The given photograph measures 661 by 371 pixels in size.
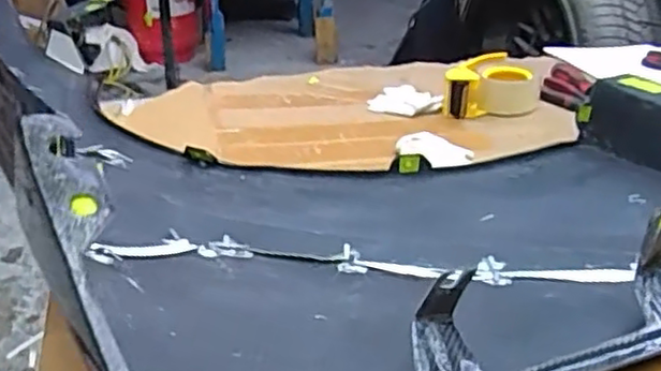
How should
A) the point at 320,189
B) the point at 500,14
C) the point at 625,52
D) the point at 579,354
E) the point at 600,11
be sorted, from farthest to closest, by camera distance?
the point at 500,14 → the point at 600,11 → the point at 625,52 → the point at 320,189 → the point at 579,354

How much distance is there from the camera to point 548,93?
3.438ft

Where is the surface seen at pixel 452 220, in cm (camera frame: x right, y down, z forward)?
(12.1, 3.5, 71.0)

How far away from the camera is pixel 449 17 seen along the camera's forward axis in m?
2.181

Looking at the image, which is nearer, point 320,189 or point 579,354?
point 579,354

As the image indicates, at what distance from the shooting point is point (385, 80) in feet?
3.609

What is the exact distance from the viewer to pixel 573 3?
1634 mm

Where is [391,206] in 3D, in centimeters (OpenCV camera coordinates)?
(6.3, 2.2, 74.1)

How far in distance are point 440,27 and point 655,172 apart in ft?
4.887

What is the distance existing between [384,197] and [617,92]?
0.307 m

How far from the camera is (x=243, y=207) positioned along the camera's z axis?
70.1 cm

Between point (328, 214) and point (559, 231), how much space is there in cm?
22.2

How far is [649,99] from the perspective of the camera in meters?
0.797

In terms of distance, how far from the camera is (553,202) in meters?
0.746

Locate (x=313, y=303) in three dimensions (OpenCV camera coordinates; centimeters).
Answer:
(-1.2, 8.7, 52.4)

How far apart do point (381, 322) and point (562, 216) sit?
0.950 feet

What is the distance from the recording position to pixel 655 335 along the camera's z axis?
0.503 m

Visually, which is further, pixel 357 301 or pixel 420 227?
pixel 420 227

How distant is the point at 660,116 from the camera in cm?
78.2

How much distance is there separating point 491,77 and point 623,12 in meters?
0.751

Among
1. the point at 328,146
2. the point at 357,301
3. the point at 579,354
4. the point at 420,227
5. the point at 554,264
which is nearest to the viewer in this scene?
the point at 579,354

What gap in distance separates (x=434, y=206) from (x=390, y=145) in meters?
0.192

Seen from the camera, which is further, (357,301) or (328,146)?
(328,146)
